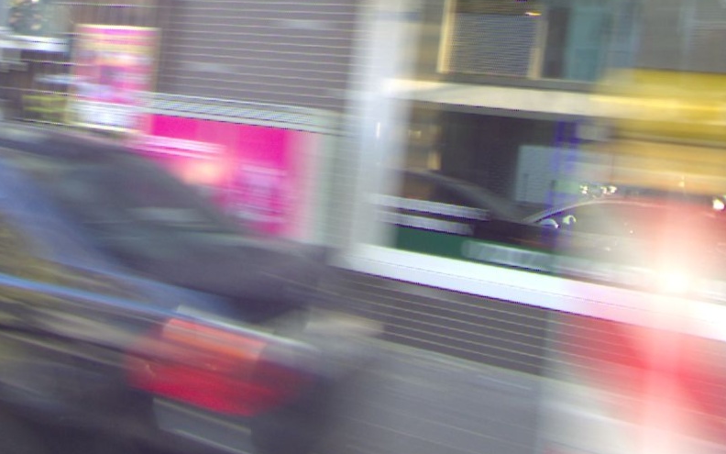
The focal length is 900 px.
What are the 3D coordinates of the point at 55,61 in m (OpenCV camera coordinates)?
(-2.65, -1.37, 7.43)

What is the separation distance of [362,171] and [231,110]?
1033 mm

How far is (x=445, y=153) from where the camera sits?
45.8 ft

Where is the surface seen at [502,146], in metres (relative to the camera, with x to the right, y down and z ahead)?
(2.58, -1.52, 18.27)

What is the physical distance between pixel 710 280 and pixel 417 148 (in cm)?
409

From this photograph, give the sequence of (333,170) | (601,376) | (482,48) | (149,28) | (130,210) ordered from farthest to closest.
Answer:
(482,48) > (149,28) > (333,170) > (601,376) > (130,210)

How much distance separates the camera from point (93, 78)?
732 cm

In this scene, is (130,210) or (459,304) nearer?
(130,210)

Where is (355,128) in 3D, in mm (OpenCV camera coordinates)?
(-70, -679, 6570)

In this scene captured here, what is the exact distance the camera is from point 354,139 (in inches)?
259

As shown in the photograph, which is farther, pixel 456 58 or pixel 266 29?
pixel 456 58

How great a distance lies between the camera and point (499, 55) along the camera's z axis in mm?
13827

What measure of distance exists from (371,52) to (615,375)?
2540 mm

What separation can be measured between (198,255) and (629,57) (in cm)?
836

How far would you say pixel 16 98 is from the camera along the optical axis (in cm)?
755

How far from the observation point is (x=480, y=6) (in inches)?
506

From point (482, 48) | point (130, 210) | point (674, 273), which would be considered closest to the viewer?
point (674, 273)

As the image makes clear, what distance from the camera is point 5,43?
7.60 meters

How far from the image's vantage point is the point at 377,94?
6495 mm

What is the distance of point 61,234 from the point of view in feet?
9.04

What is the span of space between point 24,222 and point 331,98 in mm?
4046

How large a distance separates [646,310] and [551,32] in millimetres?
8223

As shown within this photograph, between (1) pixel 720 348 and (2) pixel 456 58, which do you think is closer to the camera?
(1) pixel 720 348
